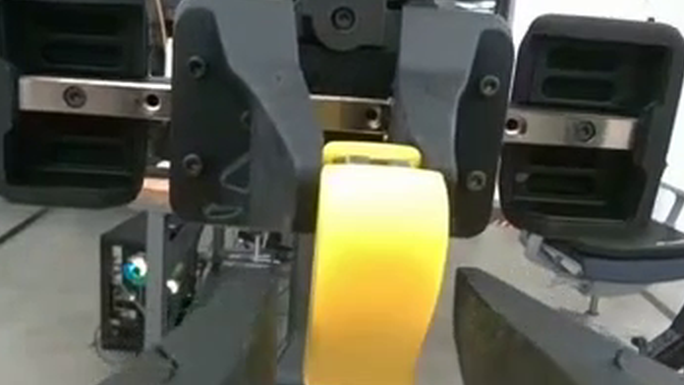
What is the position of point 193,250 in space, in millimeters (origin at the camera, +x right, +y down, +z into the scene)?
(-640, 248, 2713)

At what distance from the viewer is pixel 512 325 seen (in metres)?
0.08

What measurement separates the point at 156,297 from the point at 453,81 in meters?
2.09

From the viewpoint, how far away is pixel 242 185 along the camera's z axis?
159mm

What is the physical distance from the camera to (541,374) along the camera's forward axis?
0.08 meters

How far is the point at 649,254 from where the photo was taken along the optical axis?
8.334ft

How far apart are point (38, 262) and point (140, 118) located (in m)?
3.67

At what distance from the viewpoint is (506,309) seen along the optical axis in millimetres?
89

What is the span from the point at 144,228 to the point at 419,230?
257.4 cm

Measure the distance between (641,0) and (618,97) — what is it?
5.15 m

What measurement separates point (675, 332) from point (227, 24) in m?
0.55

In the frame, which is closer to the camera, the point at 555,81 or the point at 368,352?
the point at 368,352

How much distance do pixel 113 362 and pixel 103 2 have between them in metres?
2.59

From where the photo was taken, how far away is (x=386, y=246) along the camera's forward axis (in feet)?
0.29

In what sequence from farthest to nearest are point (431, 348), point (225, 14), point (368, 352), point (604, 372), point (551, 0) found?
point (551, 0), point (431, 348), point (225, 14), point (368, 352), point (604, 372)

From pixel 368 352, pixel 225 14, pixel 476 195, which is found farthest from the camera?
pixel 476 195

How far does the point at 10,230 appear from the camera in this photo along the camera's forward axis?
3837 millimetres

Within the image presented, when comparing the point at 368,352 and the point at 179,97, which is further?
the point at 179,97

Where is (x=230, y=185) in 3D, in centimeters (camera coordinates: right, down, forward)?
(-2.8, -0.2, 15.9)

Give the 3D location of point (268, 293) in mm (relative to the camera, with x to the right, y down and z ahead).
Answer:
(-11, 15, 93)

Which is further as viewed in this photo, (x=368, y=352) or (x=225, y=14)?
(x=225, y=14)

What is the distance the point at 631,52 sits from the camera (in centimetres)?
18.4

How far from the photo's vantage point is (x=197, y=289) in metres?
2.74
